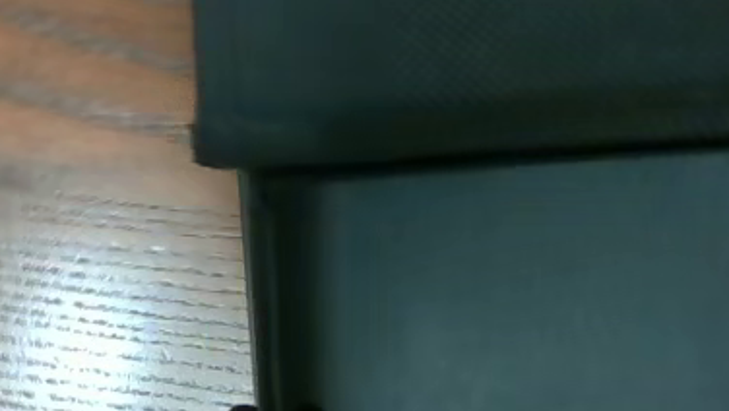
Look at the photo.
depth at the spot at x=720, y=57 ... 153 mm
depth to the spot at x=596, y=284 ... 149 mm
real distance the spot at x=348, y=280 to the spot at x=142, y=237 ... 48 mm
